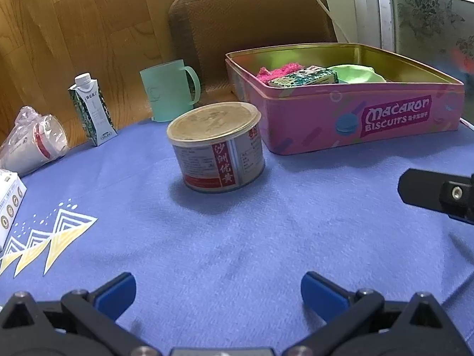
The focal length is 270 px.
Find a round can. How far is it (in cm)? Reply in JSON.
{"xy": [217, 147], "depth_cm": 20.5}
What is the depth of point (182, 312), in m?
0.15
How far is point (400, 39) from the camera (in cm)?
42.7
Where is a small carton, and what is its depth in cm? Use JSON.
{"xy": [93, 111], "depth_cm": 39.2}
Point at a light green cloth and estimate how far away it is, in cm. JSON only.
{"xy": [358, 74], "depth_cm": 30.5}
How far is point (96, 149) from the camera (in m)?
0.41
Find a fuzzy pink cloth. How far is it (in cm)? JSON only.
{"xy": [278, 72], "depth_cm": 32.7}
